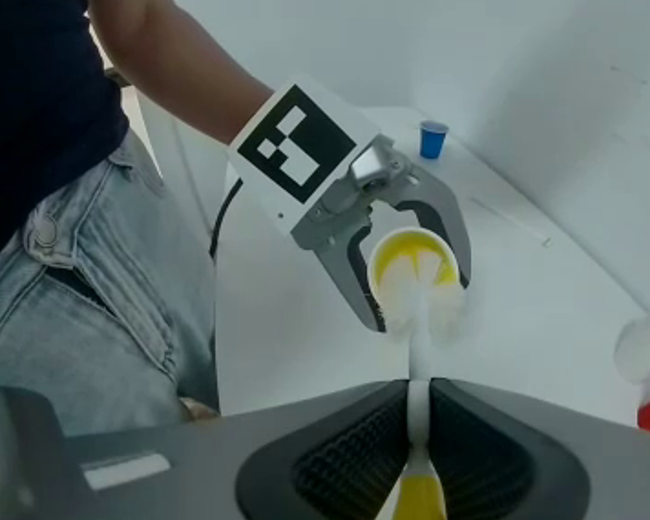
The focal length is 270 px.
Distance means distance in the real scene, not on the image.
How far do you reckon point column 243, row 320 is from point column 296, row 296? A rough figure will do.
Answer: approx. 7 centimetres
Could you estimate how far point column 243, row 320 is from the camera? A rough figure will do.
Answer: approx. 36 centimetres
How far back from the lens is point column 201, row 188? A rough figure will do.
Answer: approx. 133 centimetres
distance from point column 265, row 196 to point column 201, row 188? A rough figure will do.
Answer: approx. 131 centimetres
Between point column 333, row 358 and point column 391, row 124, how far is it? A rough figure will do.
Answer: approx. 74 centimetres
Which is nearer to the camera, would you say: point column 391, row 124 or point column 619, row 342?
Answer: point column 619, row 342
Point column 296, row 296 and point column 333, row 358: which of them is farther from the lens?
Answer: point column 296, row 296
